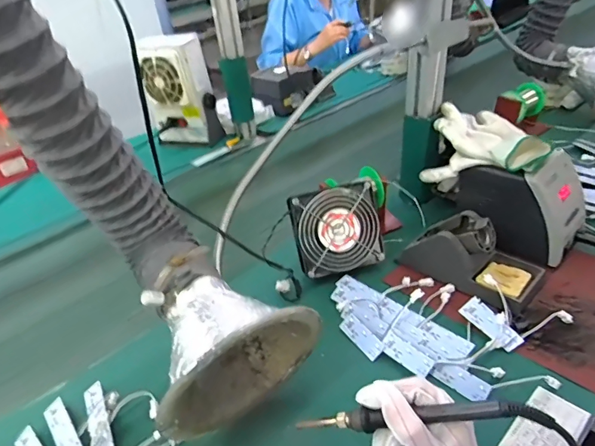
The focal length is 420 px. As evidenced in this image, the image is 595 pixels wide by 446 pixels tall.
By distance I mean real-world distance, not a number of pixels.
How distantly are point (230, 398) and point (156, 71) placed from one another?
0.796 metres

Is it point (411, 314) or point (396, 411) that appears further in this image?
point (411, 314)

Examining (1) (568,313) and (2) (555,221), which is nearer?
(1) (568,313)

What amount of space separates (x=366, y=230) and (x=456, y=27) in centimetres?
32.4

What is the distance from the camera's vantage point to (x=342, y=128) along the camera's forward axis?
3.973 ft

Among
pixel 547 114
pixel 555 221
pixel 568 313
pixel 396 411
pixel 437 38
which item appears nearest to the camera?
pixel 396 411

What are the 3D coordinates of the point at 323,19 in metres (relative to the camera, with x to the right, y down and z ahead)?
(0.094, -0.743, 1.620)

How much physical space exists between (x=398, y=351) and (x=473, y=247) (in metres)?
0.171

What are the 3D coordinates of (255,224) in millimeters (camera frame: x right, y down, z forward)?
(-112, 6, 1120)

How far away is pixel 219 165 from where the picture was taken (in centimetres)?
103.8

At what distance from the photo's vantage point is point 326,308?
569 millimetres

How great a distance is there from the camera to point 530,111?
914 mm

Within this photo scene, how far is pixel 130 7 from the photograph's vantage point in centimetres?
166.0

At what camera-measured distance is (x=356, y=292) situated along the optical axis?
0.573 metres

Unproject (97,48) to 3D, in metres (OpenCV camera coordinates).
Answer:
(-0.720, -0.620, 1.557)

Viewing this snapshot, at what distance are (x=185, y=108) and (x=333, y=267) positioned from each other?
2.037ft

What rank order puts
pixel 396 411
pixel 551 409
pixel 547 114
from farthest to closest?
pixel 547 114, pixel 551 409, pixel 396 411

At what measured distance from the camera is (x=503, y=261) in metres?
0.577

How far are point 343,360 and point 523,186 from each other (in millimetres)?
329

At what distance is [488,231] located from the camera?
55.6 cm

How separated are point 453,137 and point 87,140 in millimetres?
479

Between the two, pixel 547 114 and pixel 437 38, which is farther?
pixel 547 114

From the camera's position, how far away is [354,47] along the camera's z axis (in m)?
1.748
